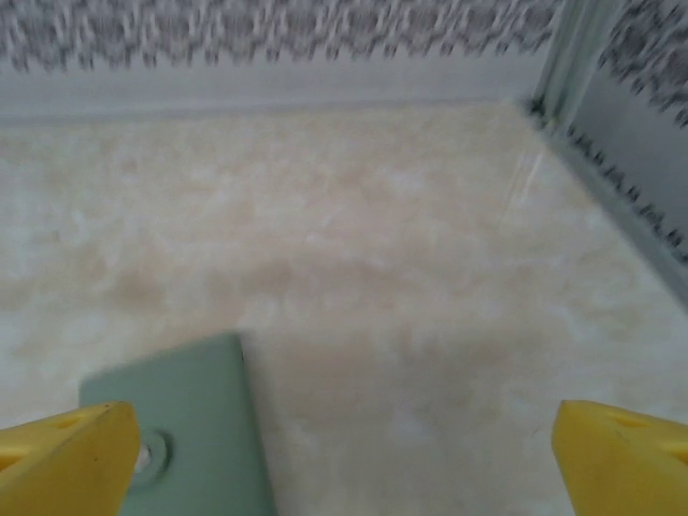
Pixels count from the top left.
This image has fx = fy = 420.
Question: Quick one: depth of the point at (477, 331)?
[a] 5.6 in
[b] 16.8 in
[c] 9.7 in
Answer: c

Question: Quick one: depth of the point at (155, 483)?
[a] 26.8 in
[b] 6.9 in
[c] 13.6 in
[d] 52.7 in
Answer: b

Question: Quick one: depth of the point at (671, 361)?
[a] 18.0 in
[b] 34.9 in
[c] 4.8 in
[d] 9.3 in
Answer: d

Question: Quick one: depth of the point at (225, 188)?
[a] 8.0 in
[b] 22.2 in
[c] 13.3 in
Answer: c

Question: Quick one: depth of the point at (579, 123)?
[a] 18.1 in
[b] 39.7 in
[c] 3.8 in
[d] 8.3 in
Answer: a

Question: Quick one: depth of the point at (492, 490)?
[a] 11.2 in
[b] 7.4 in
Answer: b

